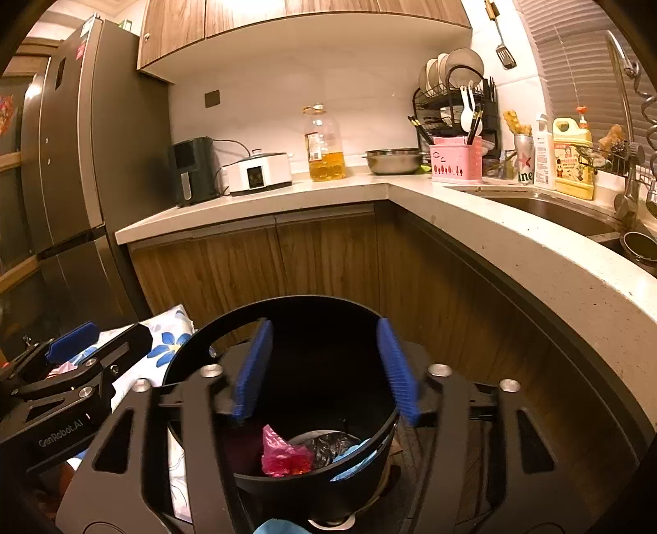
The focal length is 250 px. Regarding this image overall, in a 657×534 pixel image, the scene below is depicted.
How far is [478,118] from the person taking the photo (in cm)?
46.6

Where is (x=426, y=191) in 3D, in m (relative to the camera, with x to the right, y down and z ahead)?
(0.194, -0.135, 0.440)

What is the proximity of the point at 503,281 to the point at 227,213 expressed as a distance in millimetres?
694

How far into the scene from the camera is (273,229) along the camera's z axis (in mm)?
731

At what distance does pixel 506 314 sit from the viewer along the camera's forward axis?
0.241m

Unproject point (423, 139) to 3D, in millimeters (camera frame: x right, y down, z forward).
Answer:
(503, -629, 1112)

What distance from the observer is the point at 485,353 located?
0.286m

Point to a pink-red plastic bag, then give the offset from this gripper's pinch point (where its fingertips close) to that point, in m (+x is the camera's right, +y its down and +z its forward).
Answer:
[283, 454], offset (-0.059, 0.230, 0.137)

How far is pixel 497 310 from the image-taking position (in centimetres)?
26.2

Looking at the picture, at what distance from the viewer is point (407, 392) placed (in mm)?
73

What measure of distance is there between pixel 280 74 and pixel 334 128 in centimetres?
48.2

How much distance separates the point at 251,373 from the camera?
8.1cm

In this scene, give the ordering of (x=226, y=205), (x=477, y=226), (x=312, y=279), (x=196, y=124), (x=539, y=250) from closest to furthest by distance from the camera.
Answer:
(x=539, y=250) < (x=477, y=226) < (x=226, y=205) < (x=312, y=279) < (x=196, y=124)

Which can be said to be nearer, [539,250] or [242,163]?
[539,250]

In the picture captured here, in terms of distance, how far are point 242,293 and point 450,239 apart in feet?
2.168

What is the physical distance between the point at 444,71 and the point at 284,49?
2.650ft

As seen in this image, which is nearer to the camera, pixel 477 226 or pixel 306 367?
pixel 477 226

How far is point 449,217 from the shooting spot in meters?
0.326
